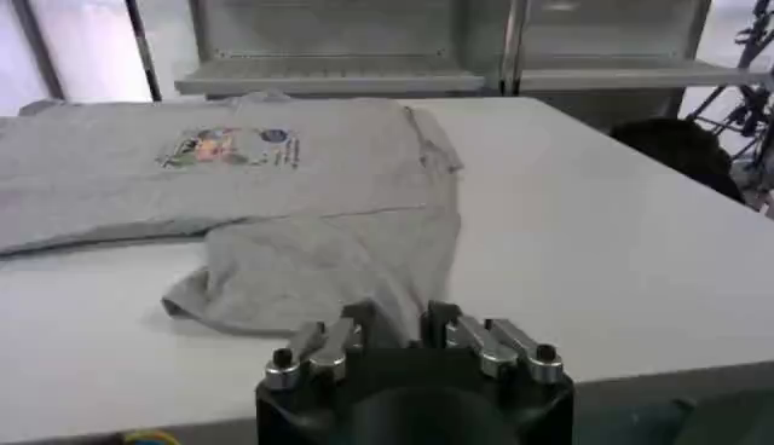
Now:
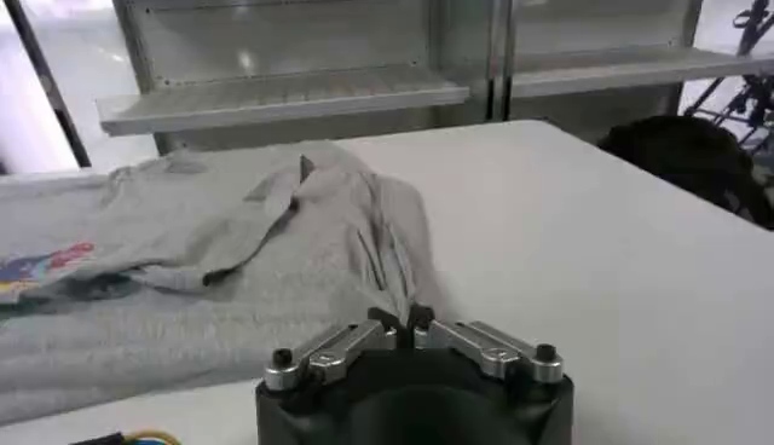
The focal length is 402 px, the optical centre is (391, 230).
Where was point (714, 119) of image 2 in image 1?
[714, 128]
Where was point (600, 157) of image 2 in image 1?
[565, 120]
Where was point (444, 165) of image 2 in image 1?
[452, 117]
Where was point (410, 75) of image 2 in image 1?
[434, 64]
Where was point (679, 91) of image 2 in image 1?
[680, 95]
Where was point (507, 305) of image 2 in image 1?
[477, 177]
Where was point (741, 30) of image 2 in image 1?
[742, 46]
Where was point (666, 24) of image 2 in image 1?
[672, 35]
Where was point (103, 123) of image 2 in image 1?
[176, 83]
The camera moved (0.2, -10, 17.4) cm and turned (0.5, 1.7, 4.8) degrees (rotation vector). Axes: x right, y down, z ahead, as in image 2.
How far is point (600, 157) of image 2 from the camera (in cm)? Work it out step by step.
In image 1: (565, 120)
Lens distortion: small
With the camera's turn undone = (565, 120) rotated by (-0.5, -1.7, -4.8) degrees = (541, 112)
Disparity in x = 541 - 600 = -59 px
Pixels from centre = 541 - 391 = 150 px
Depth = (focal length · move right - pixels from centre · move ahead) / disparity = (402 · 0.2 - 150 · 17.4) / (-59) = (80.4 - 2610) / (-59) = -2529.6 / (-59) = 42.9 cm
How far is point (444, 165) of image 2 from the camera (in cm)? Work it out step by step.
In image 1: (452, 117)
Lens distortion: small
With the camera's turn undone = (452, 117) rotated by (-0.5, -1.7, -4.8) degrees = (430, 117)
Disparity in y = 117 - 165 = -48 px
Pixels from centre = 117 - 230 = -113 px
Depth = (focal length · move down - pixels from centre · move ahead) / disparity = (402 · (-10) - (-113) · 17.4) / (-48) = (-4020 - (-1966.2)) / (-48) = -2053.8 / (-48) = 42.8 cm
